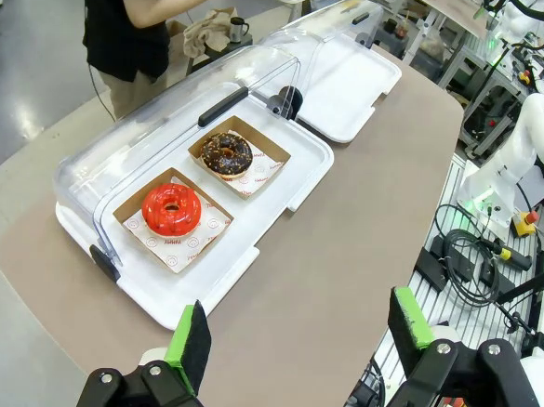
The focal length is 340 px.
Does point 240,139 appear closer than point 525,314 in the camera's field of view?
Yes

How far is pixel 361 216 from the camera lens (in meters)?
0.629

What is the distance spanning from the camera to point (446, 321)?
71.2 cm

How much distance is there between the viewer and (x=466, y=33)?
2098 mm

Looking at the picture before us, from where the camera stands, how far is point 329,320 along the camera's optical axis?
0.509 m

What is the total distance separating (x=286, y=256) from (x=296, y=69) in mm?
330

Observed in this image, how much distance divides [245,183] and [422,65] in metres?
2.385

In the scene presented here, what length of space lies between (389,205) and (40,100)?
2.025 meters

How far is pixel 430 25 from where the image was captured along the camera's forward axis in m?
1.888

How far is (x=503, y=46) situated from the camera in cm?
190.9

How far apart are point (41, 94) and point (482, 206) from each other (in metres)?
2.328

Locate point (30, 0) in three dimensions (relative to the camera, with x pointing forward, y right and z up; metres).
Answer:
(2.157, -2.281, 1.933)

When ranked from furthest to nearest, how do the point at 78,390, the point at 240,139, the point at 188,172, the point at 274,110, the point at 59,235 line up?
the point at 78,390 > the point at 274,110 > the point at 240,139 > the point at 188,172 > the point at 59,235

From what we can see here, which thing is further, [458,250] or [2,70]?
[2,70]

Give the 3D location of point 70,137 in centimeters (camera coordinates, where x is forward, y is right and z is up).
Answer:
(157.9, -109.3, 35.7)

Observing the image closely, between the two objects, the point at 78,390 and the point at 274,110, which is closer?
the point at 274,110

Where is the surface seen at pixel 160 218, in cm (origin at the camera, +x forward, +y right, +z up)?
(48.6, -16.7, -2.3)

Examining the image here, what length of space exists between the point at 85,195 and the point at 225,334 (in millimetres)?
272

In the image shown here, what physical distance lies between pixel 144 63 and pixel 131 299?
0.636 metres

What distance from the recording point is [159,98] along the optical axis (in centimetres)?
42.3

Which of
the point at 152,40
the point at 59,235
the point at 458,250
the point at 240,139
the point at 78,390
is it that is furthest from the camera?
the point at 78,390

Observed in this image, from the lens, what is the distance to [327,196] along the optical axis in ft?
2.074

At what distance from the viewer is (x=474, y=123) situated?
2.234 metres
